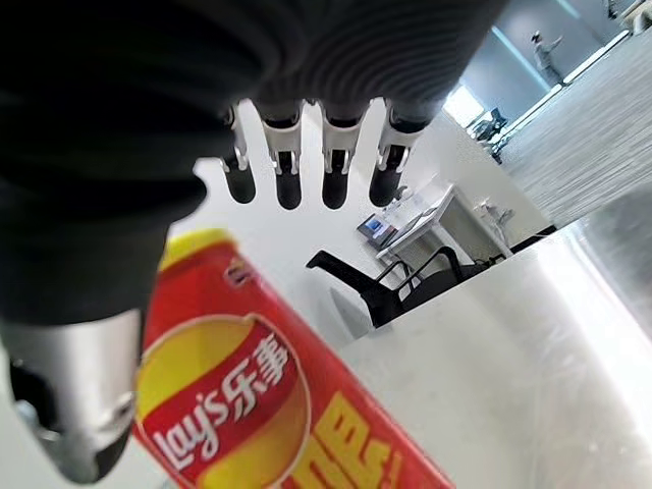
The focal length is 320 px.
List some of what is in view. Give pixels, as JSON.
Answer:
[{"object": "red chip can", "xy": [254, 397]}]

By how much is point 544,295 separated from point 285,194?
257 millimetres

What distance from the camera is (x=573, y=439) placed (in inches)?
7.18

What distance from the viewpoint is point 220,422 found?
86mm

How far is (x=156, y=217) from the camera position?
5.2cm

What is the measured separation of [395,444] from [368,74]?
0.099m

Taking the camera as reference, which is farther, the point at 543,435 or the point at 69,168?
the point at 543,435

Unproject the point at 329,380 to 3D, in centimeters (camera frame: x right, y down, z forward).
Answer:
(0.6, 3.6, 9.6)

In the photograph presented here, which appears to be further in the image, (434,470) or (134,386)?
(434,470)

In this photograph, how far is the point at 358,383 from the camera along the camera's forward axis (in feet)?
0.337

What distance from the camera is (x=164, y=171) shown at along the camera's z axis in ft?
0.168

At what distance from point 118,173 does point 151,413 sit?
6.7cm

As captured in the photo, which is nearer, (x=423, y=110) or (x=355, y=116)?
(x=423, y=110)

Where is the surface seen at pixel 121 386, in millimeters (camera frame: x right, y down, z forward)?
(-36, 24, 62)

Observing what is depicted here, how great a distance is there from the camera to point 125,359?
0.198ft

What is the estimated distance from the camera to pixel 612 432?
0.561 ft

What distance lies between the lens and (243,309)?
94 mm

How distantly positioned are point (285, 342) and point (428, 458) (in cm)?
5.9
